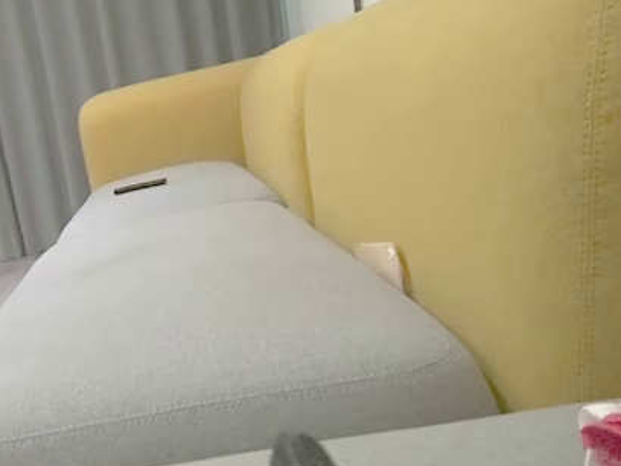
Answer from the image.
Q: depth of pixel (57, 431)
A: 0.629 m
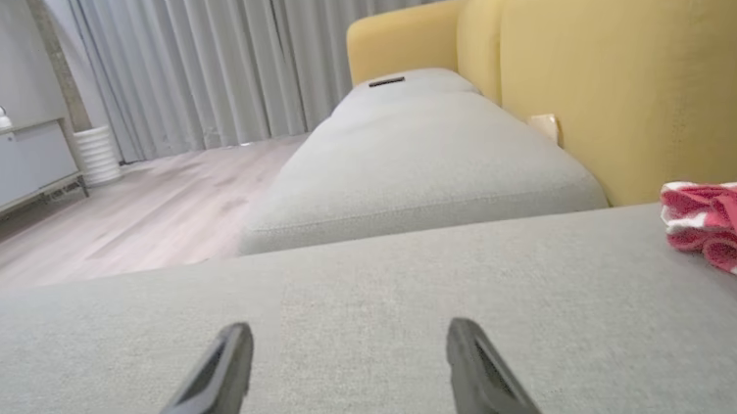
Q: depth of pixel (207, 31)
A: 3.840 m
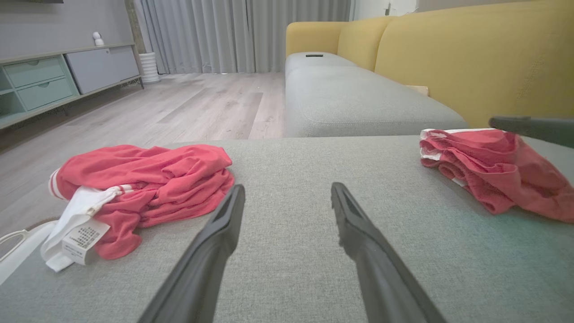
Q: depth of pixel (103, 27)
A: 2.414 m
